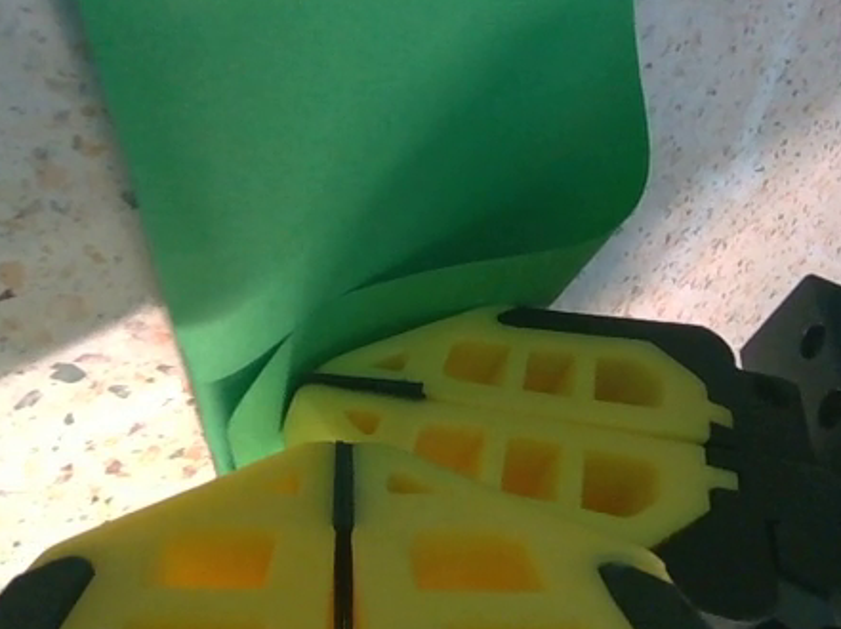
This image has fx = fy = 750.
Q: Where does the paper at (353, 37) lie vertically with respect to the gripper's line of approach, according to the wrist camera? Reply in plain English.
A: In the gripper's frame, the paper at (353, 37) sits relative to its pointing line, up or down, at 1.9 inches up.
Q: Along the approach vector, what's the offset from the TCP to the paper at (353, 37)? Reply in plain English.
A: In the gripper's forward direction, the gap from the tips to the paper at (353, 37) measures 1.4 inches.
